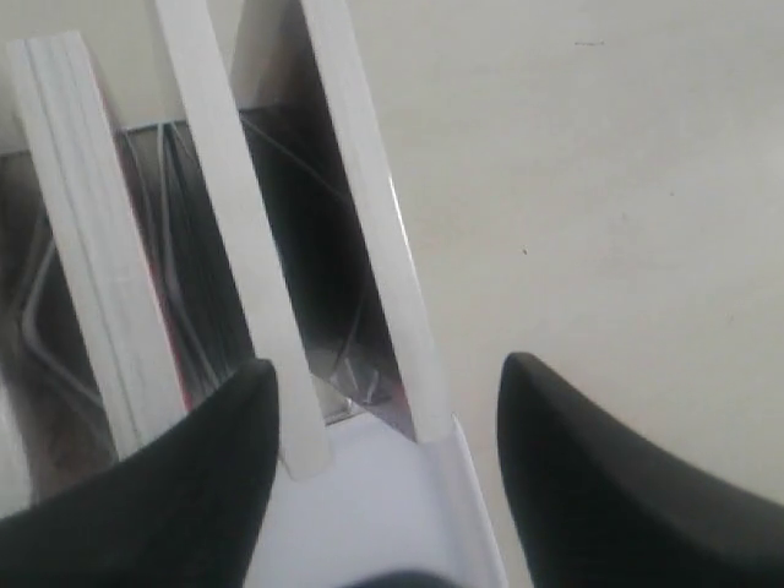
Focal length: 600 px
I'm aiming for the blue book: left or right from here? left
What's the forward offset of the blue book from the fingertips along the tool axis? about 37 millimetres
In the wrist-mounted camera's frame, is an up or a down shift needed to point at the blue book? up
